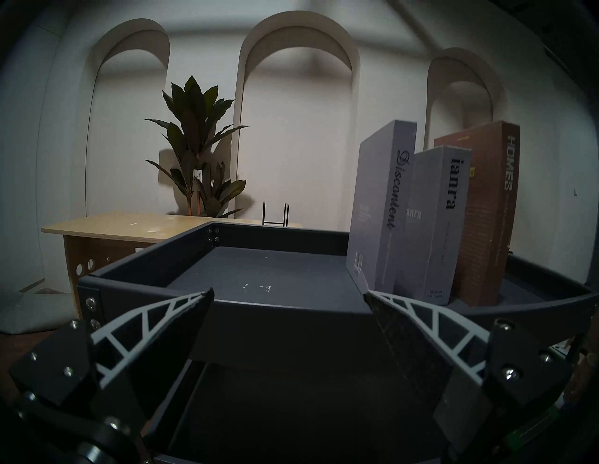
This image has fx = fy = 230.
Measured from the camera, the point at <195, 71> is one hundred thirty-four centimetres away.
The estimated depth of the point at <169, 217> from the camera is one hundred twenty-four centimetres.
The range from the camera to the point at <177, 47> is one hundred thirty centimetres.
